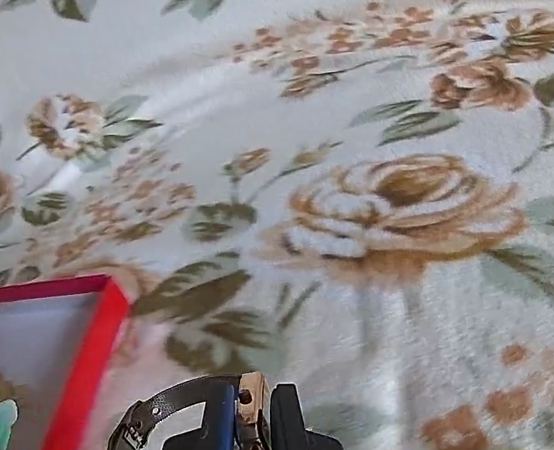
What distance is pixel [538, 393] from the camera at (centimeters)? Number only.
16.4
What distance is pixel [477, 304] from the camera at (centimeters)? Number only.
20.8
What distance is pixel [176, 185] from the camera at (centimeters)? Number only.
39.8
What distance is pixel [179, 419] from the camera at (centimeters)? Number only.
14.0
What distance is pixel [471, 287] from the camera at (centimeters)? Number only.
21.7
What distance is pixel [76, 383] from the camera at (centimeters)? Number only.
22.9
What's the distance between pixel [538, 393] and pixel [176, 185] (centimeters)? Number only.
32.2
